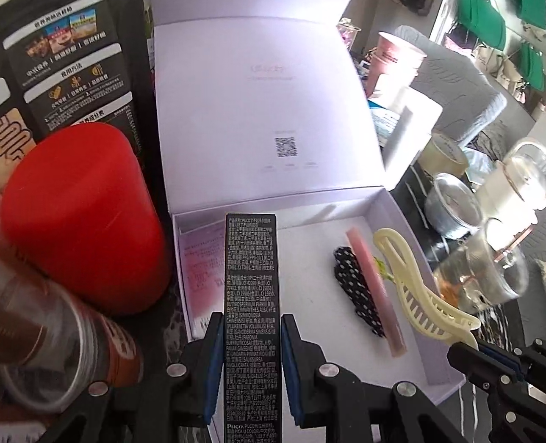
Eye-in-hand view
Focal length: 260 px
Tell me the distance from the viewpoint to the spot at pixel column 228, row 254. 0.120 metres
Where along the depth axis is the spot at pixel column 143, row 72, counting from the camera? 0.183 metres
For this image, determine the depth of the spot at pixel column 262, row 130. 0.230 metres
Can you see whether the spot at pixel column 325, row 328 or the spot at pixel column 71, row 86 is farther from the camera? the spot at pixel column 325, row 328
